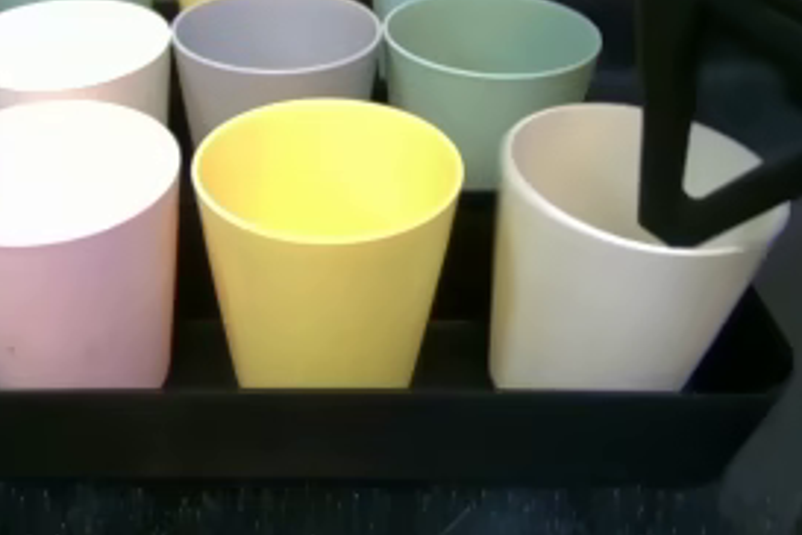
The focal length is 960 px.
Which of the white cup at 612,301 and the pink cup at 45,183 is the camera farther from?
the pink cup
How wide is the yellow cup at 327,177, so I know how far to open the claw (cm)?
6.4 centimeters
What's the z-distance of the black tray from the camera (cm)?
27.4 centimeters
